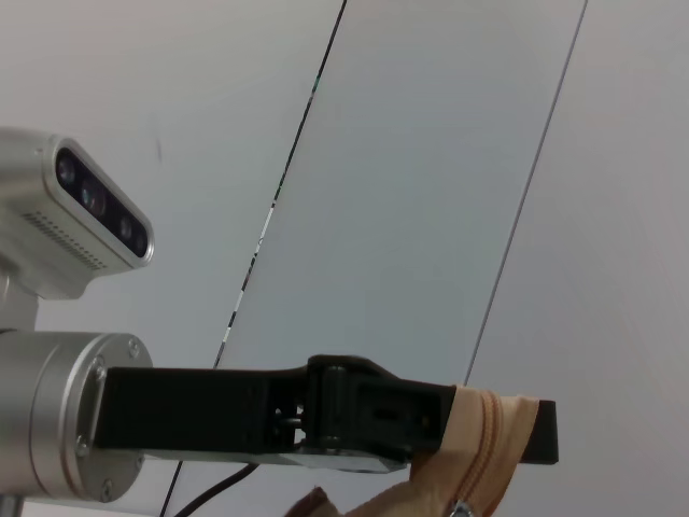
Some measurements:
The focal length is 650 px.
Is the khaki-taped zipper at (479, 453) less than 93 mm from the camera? Nope.
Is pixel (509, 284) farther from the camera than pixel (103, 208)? Yep.
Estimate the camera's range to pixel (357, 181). 747 mm.
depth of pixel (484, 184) 603 mm.
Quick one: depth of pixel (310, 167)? 831 mm.
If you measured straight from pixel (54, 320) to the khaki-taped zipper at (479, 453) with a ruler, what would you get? 628 mm.
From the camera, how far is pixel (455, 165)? 640 mm.
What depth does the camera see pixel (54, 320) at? 733 mm.
